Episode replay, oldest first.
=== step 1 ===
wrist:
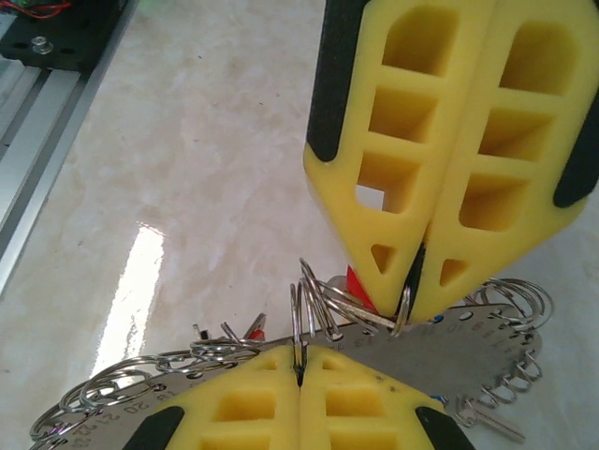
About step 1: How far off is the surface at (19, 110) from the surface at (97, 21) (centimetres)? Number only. 9.9
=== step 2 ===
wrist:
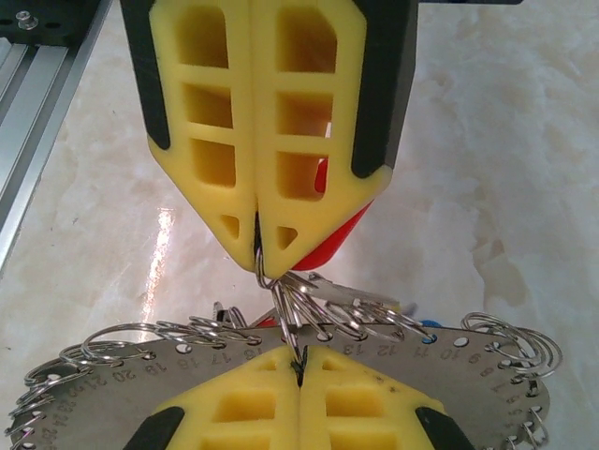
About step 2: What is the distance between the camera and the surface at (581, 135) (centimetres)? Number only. 25.2
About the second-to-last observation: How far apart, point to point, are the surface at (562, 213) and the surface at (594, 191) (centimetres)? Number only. 26.6
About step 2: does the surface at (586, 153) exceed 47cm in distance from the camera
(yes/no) no
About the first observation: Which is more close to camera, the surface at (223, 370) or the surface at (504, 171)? surface at (504, 171)
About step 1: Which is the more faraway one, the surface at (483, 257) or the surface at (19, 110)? surface at (19, 110)
